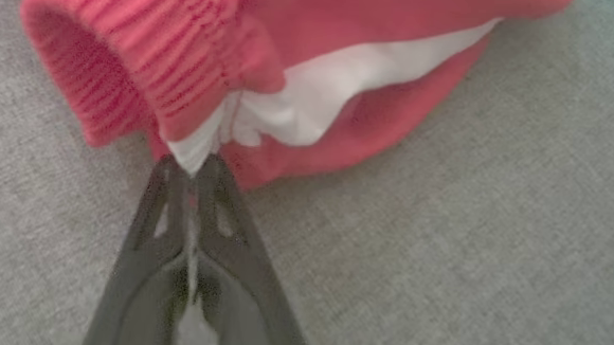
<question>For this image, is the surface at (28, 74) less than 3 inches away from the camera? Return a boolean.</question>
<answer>false</answer>
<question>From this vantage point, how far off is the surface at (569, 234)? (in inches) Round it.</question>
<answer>7 inches</answer>
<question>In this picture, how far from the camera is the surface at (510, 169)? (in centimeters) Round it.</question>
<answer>17 centimeters</answer>
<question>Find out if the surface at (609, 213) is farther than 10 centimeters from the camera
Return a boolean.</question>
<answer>true</answer>
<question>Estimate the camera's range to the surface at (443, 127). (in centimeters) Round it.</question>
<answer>17 centimeters</answer>
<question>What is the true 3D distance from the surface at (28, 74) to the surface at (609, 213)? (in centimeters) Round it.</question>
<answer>18 centimeters</answer>
